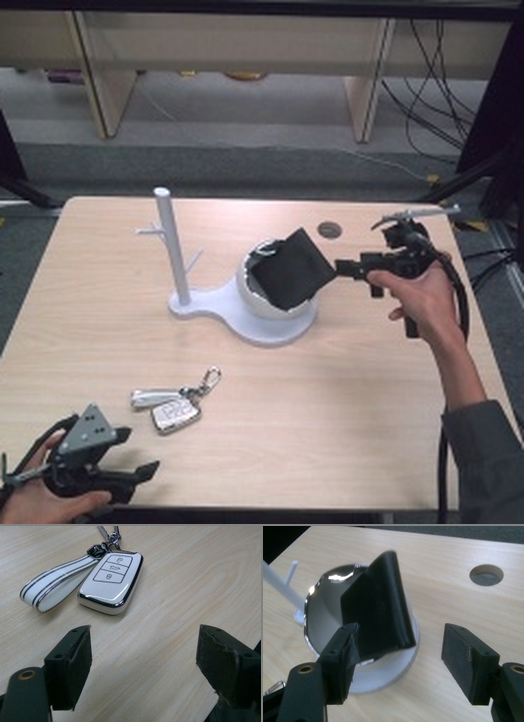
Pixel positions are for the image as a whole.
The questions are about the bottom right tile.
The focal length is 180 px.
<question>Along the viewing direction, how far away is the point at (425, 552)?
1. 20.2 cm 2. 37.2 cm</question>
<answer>2</answer>
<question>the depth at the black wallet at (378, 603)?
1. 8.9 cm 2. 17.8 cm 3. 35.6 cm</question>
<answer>2</answer>
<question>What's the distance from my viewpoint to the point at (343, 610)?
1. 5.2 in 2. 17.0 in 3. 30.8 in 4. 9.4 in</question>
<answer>4</answer>
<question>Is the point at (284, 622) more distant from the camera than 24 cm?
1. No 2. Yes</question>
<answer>2</answer>
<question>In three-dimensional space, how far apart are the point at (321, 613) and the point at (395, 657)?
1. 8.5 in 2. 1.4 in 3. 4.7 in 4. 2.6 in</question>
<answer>3</answer>
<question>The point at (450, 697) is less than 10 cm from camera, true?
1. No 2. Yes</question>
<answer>1</answer>
